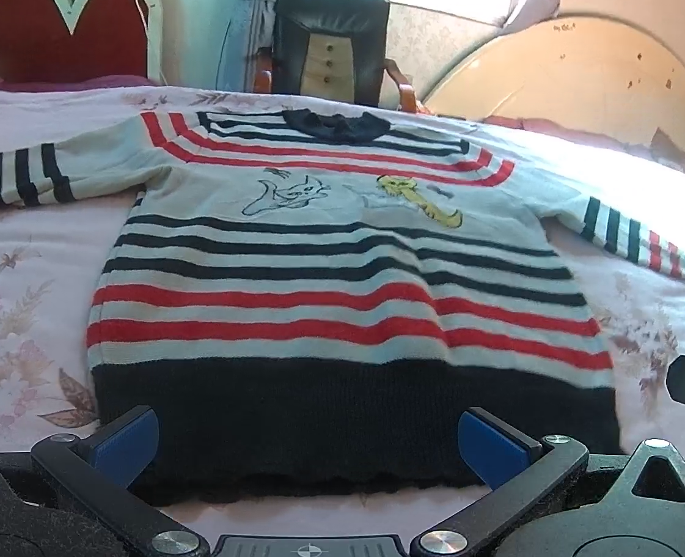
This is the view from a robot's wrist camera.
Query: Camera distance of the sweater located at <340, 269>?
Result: Looks like 38.0 cm.
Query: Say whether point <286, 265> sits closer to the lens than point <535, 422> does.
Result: No.
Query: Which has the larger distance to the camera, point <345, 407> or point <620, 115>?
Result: That's point <620, 115>.
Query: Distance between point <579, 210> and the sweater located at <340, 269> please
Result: About 40.3 cm, straight-line.
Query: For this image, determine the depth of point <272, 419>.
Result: The depth is 25.7 cm.
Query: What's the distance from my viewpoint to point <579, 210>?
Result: About 58.0 cm.
